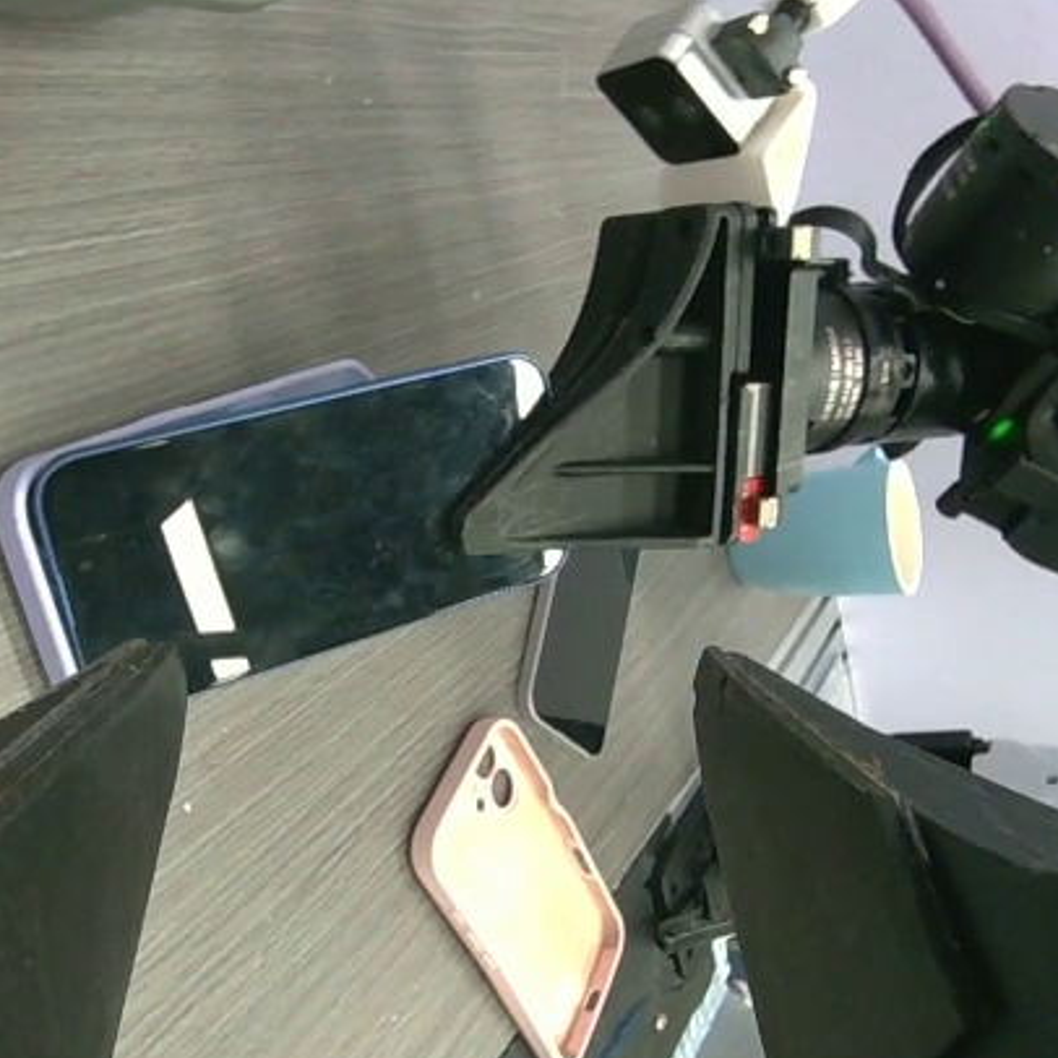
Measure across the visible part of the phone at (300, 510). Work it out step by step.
Real size: about 6.9 cm
Edges: (278, 411), (332, 647)
Size in the image = sqrt((332 - 278)^2 + (647 - 411)^2) = 242 px
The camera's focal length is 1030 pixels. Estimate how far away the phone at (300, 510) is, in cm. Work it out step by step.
Distance = focal length * real size / size in the image = 1030 * 6.9 / 242 = 29.4 cm
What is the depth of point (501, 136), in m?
0.471
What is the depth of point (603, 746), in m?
0.483
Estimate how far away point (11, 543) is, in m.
0.247
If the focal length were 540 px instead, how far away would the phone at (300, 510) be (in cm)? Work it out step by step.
Distance = focal length * real size / size in the image = 540 * 6.9 / 242 = 15.4 cm
